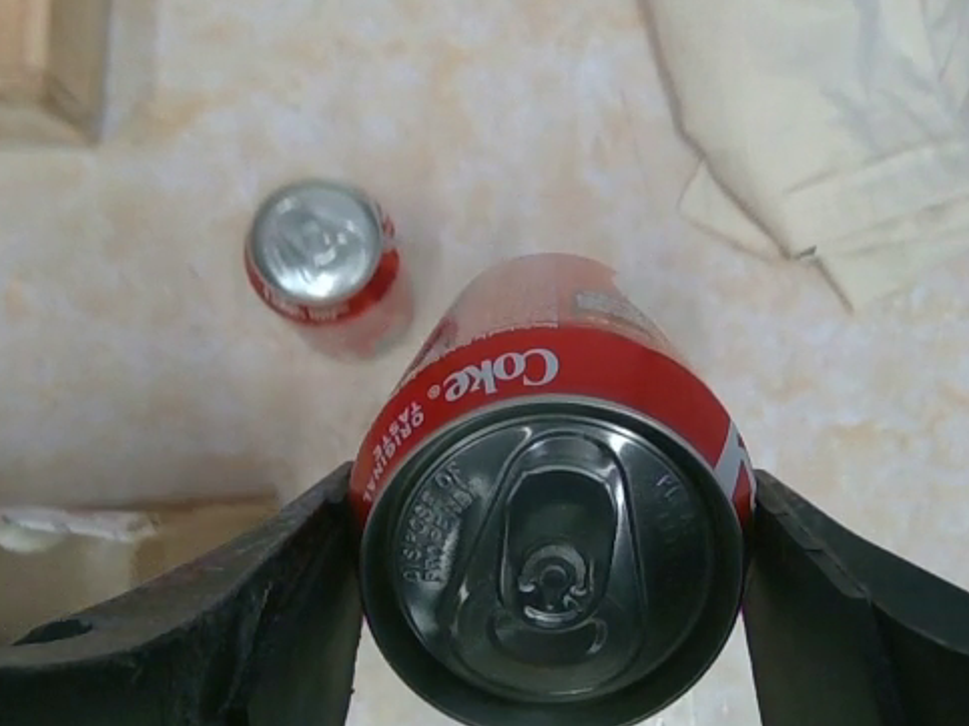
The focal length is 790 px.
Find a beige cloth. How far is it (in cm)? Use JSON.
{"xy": [821, 47], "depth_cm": 45.3}
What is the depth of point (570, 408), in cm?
10.6
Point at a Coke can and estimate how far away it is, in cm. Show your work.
Location: (554, 478)
Edges: (382, 651), (703, 382)
Size in pixels = √((703 - 382)² + (651 - 382)²) = 419 px
True size ≈ 6.2 cm
Distance = focal length × true size / size in pixels = 790 × 6.2 / 419 = 11.7 cm
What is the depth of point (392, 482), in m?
0.109
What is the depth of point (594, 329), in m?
0.119
